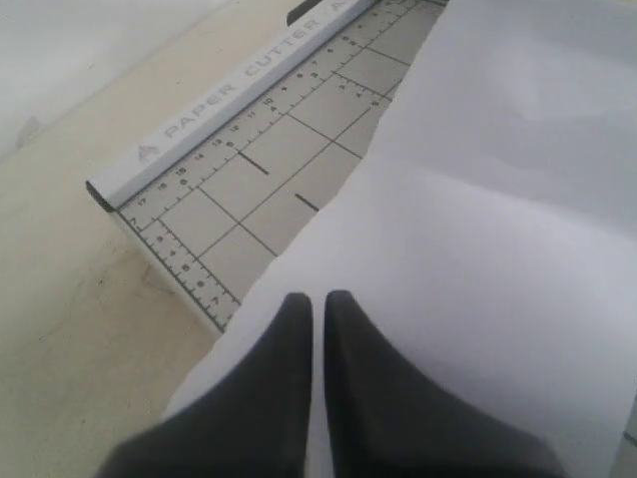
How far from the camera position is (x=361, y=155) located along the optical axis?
7.44 inches

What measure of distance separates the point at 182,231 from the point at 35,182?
6.13 inches

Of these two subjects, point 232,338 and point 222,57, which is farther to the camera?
point 222,57

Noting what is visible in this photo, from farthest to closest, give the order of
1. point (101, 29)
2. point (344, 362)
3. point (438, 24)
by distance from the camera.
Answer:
1. point (101, 29)
2. point (438, 24)
3. point (344, 362)

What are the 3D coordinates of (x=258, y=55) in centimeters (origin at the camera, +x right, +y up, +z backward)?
(-2.9, 8.8, -22.9)

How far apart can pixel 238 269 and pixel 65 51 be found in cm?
22.7

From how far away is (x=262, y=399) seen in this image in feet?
0.23

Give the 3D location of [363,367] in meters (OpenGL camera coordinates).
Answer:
(0.007, -0.022, -0.083)

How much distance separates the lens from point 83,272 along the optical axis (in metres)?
0.24

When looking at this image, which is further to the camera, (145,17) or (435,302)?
(145,17)

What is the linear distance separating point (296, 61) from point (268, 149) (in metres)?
0.05

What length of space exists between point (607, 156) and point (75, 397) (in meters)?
0.22

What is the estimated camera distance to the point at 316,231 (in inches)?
6.79

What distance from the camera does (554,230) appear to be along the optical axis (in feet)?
0.49

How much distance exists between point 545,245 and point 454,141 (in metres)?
0.05

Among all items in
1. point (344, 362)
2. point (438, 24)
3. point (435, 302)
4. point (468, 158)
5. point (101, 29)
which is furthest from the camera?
point (101, 29)

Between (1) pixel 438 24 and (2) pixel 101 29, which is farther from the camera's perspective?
(2) pixel 101 29

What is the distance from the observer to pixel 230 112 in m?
0.22

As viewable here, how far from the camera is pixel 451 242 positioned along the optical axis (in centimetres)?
15.9

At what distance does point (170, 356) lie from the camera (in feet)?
0.66

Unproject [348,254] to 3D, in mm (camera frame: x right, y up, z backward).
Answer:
(10, -5, -164)

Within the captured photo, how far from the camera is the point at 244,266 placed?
0.17 metres
